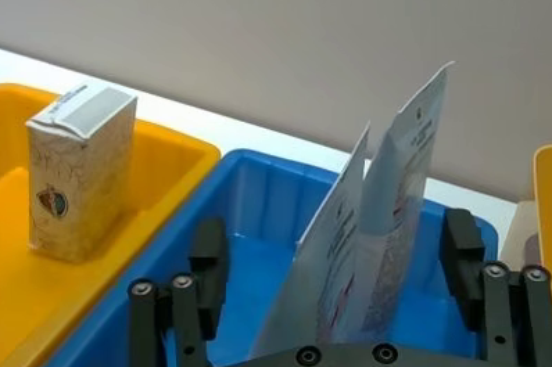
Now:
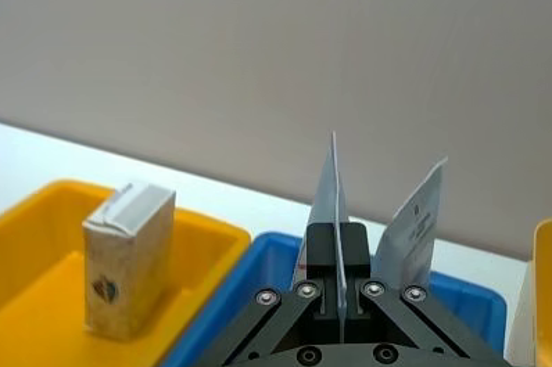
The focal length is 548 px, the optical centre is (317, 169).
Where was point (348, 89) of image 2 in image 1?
[332, 3]
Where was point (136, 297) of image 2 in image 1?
[89, 213]
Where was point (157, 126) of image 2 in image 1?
[117, 39]
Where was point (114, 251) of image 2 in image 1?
[64, 156]
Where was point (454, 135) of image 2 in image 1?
[443, 59]
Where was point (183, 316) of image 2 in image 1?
[143, 232]
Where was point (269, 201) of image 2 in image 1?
[239, 126]
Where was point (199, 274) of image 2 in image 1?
[161, 194]
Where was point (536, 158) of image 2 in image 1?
[528, 88]
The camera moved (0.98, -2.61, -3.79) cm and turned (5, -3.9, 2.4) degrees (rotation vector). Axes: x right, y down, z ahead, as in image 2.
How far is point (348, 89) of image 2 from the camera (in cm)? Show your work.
Match in image 1: (332, 3)
Lens distortion: small
Without the rotation = (332, 3) rotated by (-5, 3.9, -2.4) degrees = (363, 52)
Disparity in y = 52 − 89 = -37 px
Pixels from centre = 52 − 169 = -117 px
Depth = (focal length × move down − pixels from centre × move ahead) ÷ disparity = (548 × (-2.61) − (-117) × (-3.79)) ÷ (-37) = (-1430.28 − 443.43) ÷ (-37) = -1873.71 ÷ (-37) = 50.6 cm
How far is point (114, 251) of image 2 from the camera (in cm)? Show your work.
Match in image 1: (64, 156)
Lens distortion: small
Without the rotation = (64, 156) rotated by (-5, 3.9, -2.4) degrees = (108, 213)
Disparity in y = 213 − 251 = -38 px
Pixels from centre = 213 − 169 = 44 px
Depth = (focal length × move down − pixels from centre × move ahead) ÷ disparity = (548 × (-2.61) − 44 × (-3.79)) ÷ (-38) = (-1430.28 − (-166.76)) ÷ (-38) = -1263.52 ÷ (-38) = 33.3 cm
